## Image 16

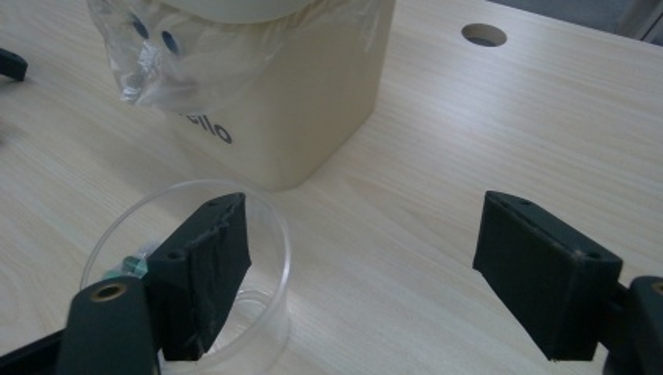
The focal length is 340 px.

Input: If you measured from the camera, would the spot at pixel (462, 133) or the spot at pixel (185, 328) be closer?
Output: The spot at pixel (185, 328)
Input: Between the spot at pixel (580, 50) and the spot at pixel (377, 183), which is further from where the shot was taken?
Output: The spot at pixel (580, 50)
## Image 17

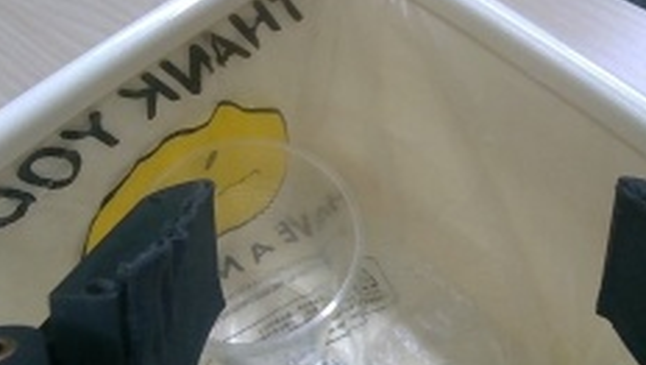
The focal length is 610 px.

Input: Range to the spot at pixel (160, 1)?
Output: About 38.6 centimeters
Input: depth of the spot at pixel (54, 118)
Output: About 15.5 centimeters
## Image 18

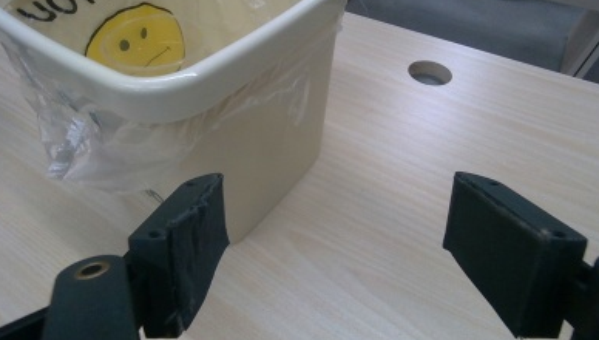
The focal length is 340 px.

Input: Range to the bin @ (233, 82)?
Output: About 14.5 centimeters
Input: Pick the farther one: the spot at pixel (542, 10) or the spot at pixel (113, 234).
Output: The spot at pixel (542, 10)
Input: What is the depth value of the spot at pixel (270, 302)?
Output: About 21.8 centimeters
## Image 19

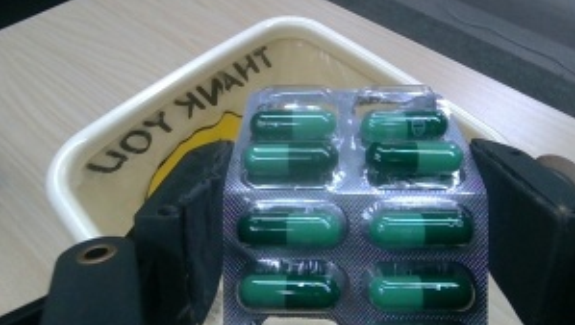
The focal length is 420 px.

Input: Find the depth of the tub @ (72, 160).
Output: About 17.8 centimeters
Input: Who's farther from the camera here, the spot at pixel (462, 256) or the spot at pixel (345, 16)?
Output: The spot at pixel (345, 16)
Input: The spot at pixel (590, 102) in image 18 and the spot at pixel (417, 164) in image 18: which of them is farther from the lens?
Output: The spot at pixel (590, 102) in image 18
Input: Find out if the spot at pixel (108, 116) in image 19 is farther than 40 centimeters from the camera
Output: No
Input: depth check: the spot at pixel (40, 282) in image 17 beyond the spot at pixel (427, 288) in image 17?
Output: No
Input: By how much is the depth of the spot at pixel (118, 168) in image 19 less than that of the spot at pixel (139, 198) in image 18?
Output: 6.4 centimeters
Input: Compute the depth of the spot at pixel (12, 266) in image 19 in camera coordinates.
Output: About 30.3 centimeters
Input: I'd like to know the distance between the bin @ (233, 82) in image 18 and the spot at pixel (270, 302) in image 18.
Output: About 14.4 centimeters
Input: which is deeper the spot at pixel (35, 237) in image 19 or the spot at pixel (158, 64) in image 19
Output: The spot at pixel (158, 64) in image 19
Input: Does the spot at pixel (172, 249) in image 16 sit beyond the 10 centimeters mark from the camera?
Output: No
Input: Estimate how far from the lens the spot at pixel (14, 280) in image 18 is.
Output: About 22.8 centimeters
